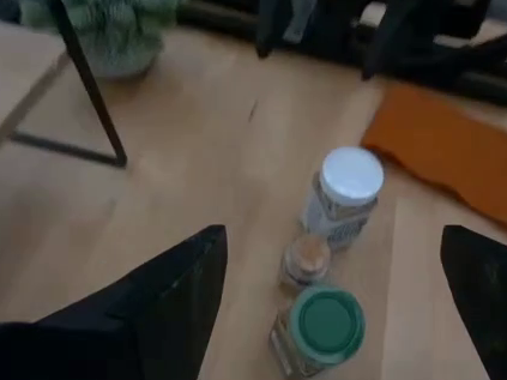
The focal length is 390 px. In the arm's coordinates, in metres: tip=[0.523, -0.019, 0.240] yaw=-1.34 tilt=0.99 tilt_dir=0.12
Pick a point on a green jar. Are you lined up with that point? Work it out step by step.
Green jar: pixel (318, 329)
Where the gripper would land if lowered straight down: (269, 377)
Error right in the picture: about 0.019 m
Error up in the picture: about 0.010 m
Picture right, in the arm's axes = (cos(yaw), sin(yaw)) = (cos(-1.34), sin(-1.34)) = (0.229, -0.973)
Picture up, in the arm's axes = (-sin(yaw), cos(yaw)) = (0.973, 0.229)
Move = error right * picture right + error up * picture up = 0.019 * (0.229, -0.973) + 0.010 * (0.973, 0.229) = (0.014, -0.016) m
New position = tip + move = (0.523, -0.019) + (0.014, -0.016) = (0.537, -0.035) m
Length of the move = sqrt(0.014^2 + (-0.016)^2) = 0.021 m
Lined up (within 0.02 m)? 0.021 >= 0.02, so no
